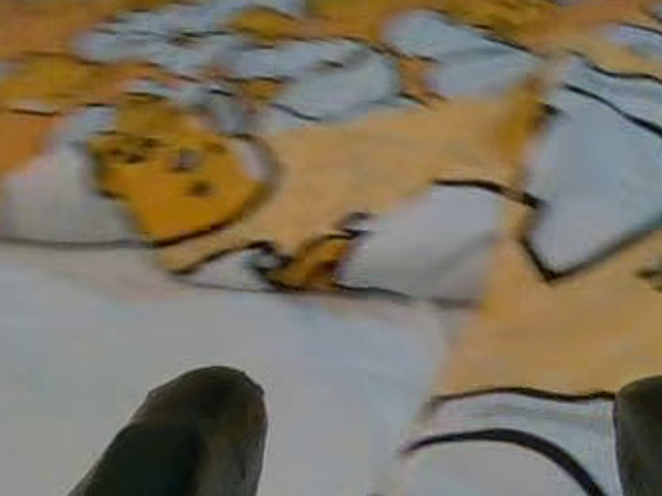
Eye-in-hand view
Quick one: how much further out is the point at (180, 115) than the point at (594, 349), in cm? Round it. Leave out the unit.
33

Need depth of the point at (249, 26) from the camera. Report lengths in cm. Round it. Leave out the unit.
86

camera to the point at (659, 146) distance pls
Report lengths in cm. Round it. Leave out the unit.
41

